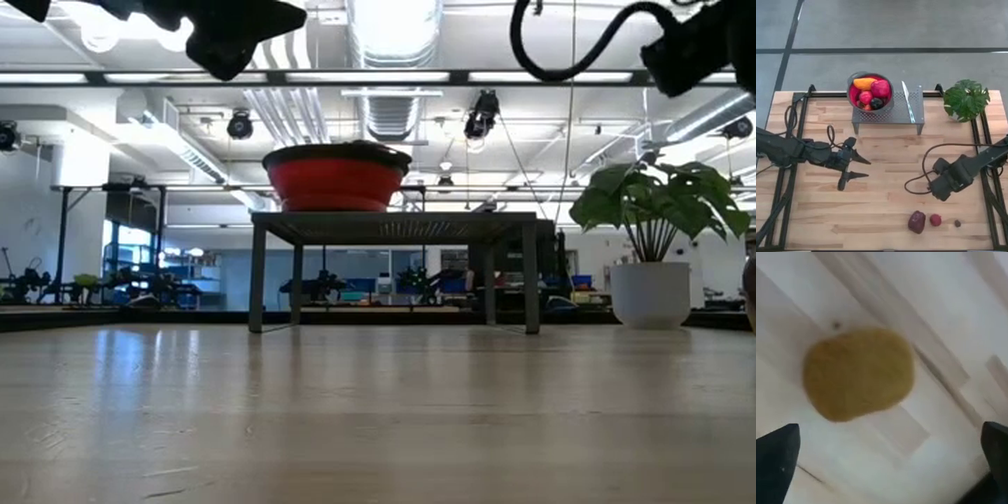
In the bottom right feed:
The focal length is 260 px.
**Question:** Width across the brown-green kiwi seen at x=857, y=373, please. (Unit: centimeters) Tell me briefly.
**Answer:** The brown-green kiwi seen at x=857, y=373 has a width of 6.9 cm.

